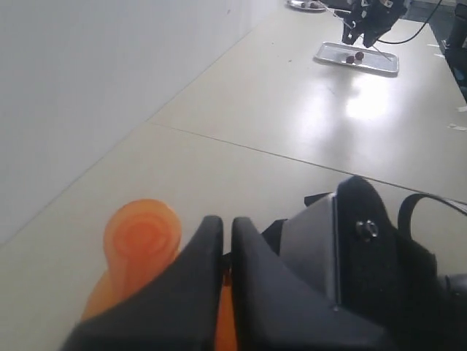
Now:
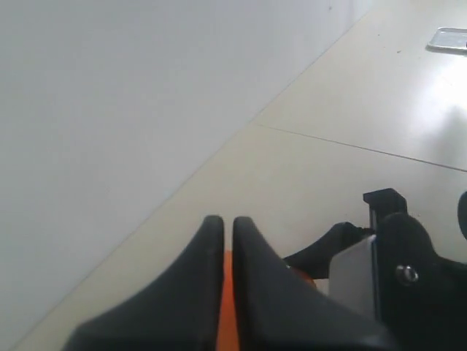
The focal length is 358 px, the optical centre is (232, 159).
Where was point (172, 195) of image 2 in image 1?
[52, 207]
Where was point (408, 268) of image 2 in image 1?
moved
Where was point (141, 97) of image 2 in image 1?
[10, 88]
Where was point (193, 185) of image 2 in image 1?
[79, 194]
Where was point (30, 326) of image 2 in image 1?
out of view
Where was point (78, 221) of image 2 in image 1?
out of view
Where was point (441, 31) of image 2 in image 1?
[325, 45]
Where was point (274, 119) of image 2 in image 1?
[174, 121]
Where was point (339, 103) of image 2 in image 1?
[239, 107]
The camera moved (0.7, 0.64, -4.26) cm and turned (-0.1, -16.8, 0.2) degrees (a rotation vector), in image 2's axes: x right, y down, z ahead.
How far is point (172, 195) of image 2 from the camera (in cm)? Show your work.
In image 1: (52, 207)
Lens distortion: small
Corrected for the turn = (52, 207) rotated by (0.1, 16.8, -0.2) degrees = (170, 202)
Disparity in y = 202 − 195 = 7 px, too small to triangulate
Estimated depth ≈ 59.5 cm
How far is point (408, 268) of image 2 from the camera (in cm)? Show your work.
In image 1: it moved, so can't triangulate
Estimated depth ≈ 16.3 cm
